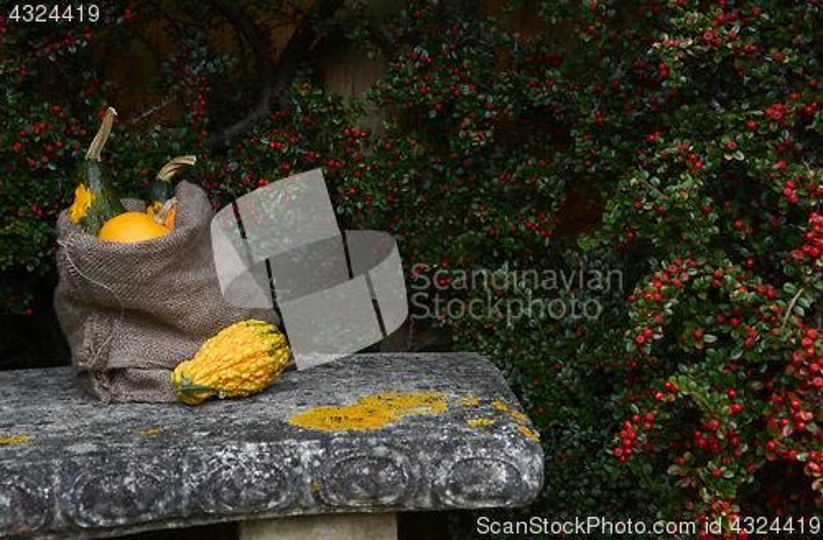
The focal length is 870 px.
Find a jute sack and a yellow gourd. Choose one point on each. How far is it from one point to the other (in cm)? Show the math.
Jute sack: at (142, 302), depth: about 101.9 cm
Yellow gourd: at (232, 363), depth: about 100.5 cm
Offset in the image plane: about 12.9 cm
Depth offset = 101.9 - 100.5 = 1.4 cm
Distance = sqrt(offset in the image plane^2 + depth offset^2) = sqrt(12.9^2 + 1.4^2) = 13.0 cm
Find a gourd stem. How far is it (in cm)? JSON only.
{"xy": [101, 135], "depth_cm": 109.3}
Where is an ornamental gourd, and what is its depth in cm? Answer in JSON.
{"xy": [96, 185], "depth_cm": 106.9}
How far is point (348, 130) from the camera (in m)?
1.34
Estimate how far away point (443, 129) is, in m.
1.39
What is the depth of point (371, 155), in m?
1.37
